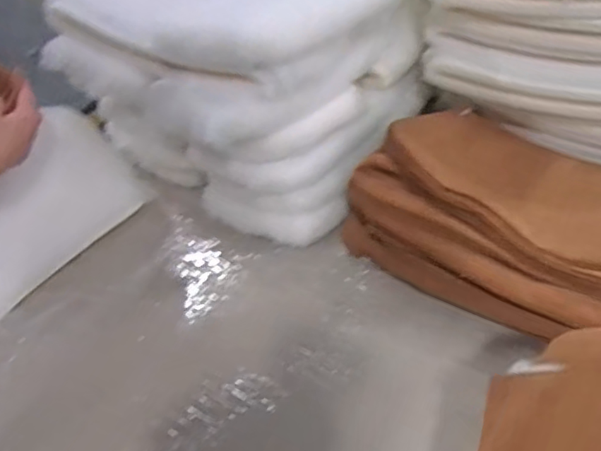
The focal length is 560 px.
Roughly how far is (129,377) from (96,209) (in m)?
0.350

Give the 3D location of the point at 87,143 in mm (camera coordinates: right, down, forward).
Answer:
(-348, -135, 1014)

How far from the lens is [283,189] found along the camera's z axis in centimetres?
87.4

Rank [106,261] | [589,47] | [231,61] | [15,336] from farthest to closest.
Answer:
[106,261] → [15,336] → [589,47] → [231,61]

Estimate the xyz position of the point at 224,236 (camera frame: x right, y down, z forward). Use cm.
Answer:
(-12.4, 2.0, 100.1)

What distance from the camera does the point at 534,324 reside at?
69.2cm

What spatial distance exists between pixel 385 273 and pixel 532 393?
0.440 m

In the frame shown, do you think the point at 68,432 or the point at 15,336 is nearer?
the point at 68,432

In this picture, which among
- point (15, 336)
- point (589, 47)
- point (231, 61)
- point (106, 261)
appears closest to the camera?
point (231, 61)

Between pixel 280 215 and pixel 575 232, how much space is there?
43.8 centimetres

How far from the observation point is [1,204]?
907 mm

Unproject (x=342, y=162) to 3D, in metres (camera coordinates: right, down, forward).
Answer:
(0.073, -0.102, 0.929)

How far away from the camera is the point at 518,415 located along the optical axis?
455 millimetres

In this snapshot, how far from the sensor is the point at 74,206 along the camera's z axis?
1024 mm

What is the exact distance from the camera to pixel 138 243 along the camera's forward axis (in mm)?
1045

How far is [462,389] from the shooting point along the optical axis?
70.4cm

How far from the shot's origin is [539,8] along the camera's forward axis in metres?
0.767

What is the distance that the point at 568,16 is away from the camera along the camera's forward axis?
76.2 centimetres

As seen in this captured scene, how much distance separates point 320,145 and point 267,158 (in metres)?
0.094

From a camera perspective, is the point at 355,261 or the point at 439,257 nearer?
the point at 439,257

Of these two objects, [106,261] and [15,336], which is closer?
[15,336]

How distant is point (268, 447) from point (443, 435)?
0.221 meters

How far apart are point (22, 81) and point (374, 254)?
556 mm
